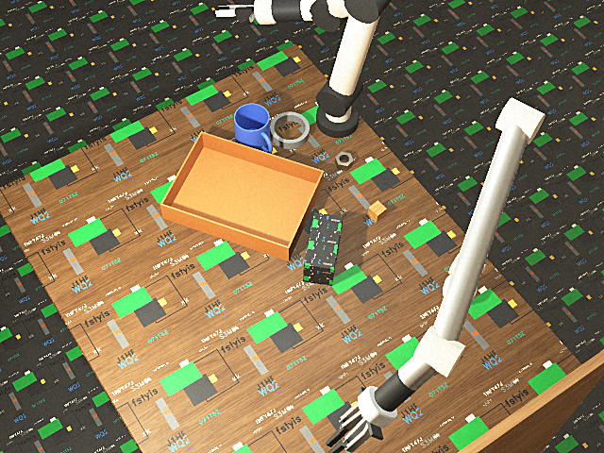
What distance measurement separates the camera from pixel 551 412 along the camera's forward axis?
1.78 metres

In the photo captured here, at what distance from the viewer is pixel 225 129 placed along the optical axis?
7.082ft

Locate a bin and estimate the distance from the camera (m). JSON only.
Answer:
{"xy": [243, 195], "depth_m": 2.054}

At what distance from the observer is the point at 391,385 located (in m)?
1.35

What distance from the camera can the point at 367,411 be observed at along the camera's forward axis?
4.450ft

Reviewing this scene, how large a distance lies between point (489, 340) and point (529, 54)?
5.436 feet

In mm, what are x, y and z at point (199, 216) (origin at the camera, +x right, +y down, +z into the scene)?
(-226, -22, 1957)

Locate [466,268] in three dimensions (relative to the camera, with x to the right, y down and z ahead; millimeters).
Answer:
(248, 63, 1331)

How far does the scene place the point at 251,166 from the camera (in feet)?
6.89

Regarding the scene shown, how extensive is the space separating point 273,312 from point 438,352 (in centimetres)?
65.9

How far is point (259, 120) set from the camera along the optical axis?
2124 mm

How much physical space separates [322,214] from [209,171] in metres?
0.32

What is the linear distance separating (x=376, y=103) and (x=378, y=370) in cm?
144.9

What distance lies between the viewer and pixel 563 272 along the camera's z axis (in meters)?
2.75

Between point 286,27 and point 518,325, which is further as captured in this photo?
point 286,27

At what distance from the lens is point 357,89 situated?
206.9 centimetres

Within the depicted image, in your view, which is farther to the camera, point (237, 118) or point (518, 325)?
point (237, 118)

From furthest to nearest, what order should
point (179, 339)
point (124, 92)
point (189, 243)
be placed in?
point (124, 92), point (189, 243), point (179, 339)
